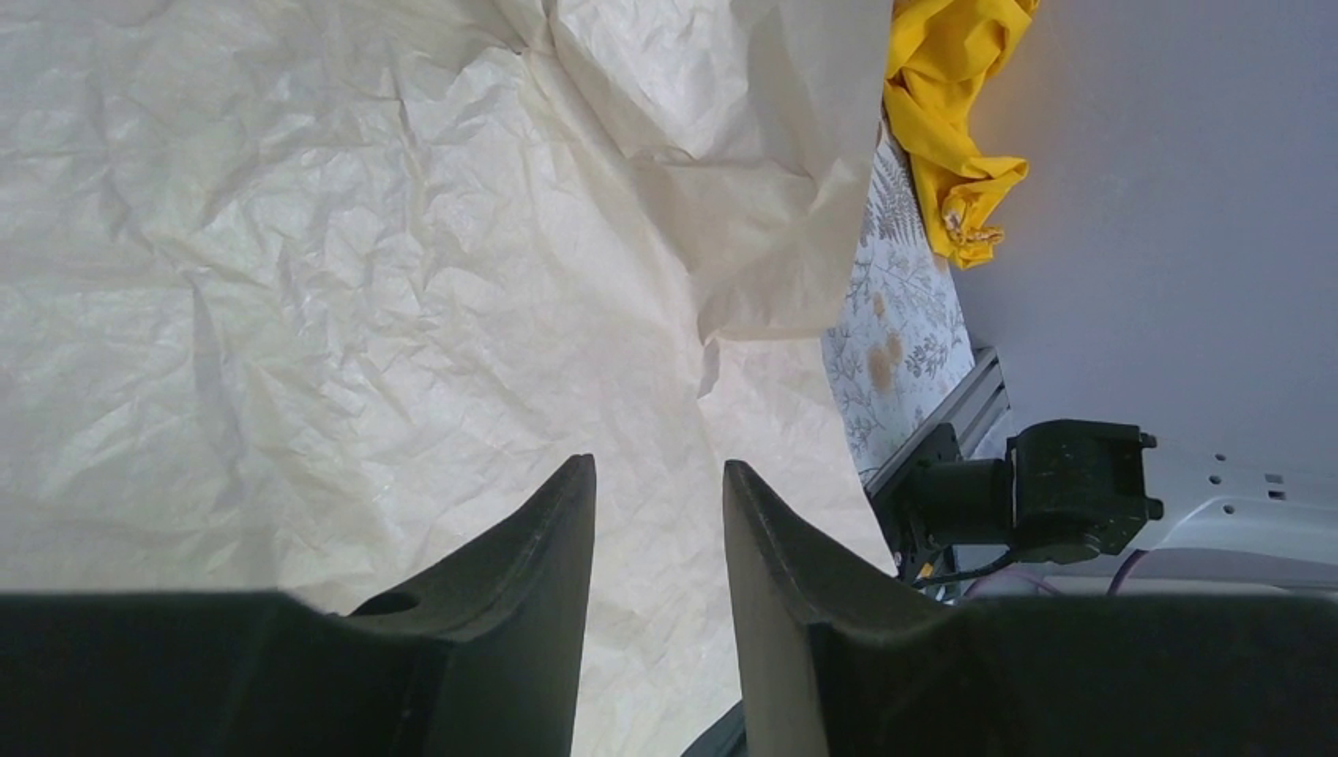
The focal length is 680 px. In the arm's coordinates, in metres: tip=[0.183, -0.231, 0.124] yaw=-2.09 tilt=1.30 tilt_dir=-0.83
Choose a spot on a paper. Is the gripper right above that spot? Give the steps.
Paper: at (415, 235)
Spot straight below the gripper: (408, 507)
Error right in the image ≈ -0.011 m
Error up in the image ≈ 0.093 m
Image right, in the arm's axes = (cos(yaw), sin(yaw)) = (cos(-2.09), sin(-2.09)) = (-0.496, -0.868)
Image up, in the arm's axes = (-sin(yaw), cos(yaw)) = (0.868, -0.496)
Move = error right × image right + error up × image up = -0.011 × (-0.496, -0.868) + 0.093 × (0.868, -0.496) = (0.086, -0.037) m
Target = tip + move = (0.183, -0.231) + (0.086, -0.037) = (0.269, -0.268) m
Distance to move = √(0.086² + (-0.037)²) = 0.094 m
Lined up (within 0.02 m)? 0.094 ≥ 0.02, so no
